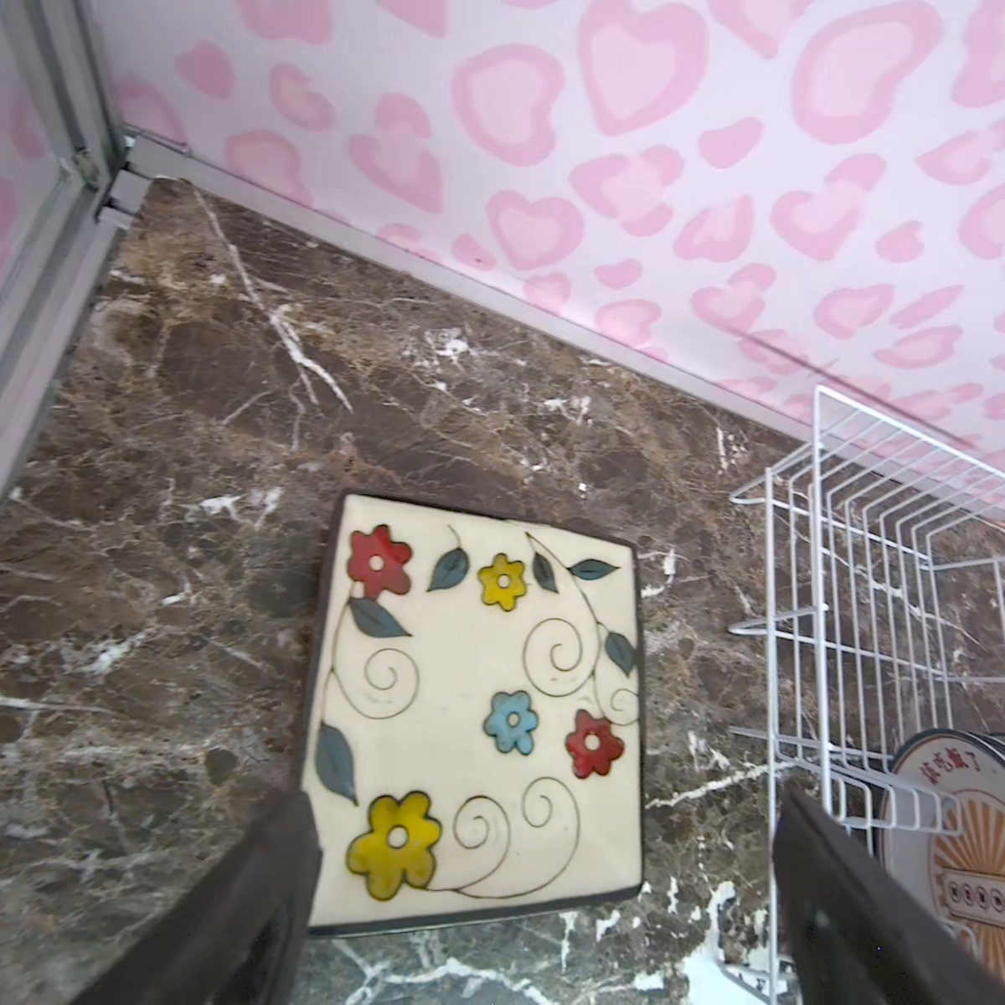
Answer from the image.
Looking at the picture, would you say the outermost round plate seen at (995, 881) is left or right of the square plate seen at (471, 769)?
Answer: right
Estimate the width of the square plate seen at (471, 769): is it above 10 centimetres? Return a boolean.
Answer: true
